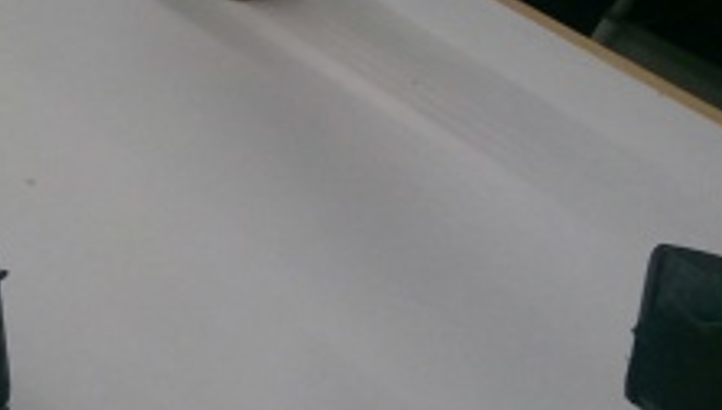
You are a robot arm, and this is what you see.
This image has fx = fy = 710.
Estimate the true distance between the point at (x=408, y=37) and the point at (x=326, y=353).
about 8.6 in
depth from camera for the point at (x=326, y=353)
about 6.9 in
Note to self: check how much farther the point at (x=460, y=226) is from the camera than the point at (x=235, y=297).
about 2.6 in
